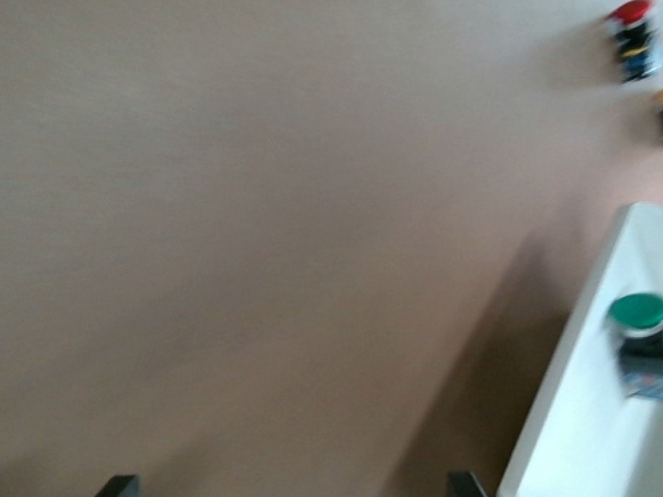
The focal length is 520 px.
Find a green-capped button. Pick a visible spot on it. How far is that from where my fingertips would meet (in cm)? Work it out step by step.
Where the fingertips would meet: at (296, 484), depth ≈ 16.4 cm
Green-capped button: at (639, 309), depth ≈ 39.4 cm
Ahead = object depth - fingertip depth = 39.4 - 16.4 = 23.0 cm
Right of the fingertips ≈ 25.0 cm
Down from the fingertips ≈ -4.7 cm
Straight-line distance = √(ahead² + right² + down²) = √(23.0² + 25.0² + (-4.7)²) = 34.3 cm
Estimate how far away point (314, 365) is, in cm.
30.3
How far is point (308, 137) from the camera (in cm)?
29.4
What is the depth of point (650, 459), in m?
0.436
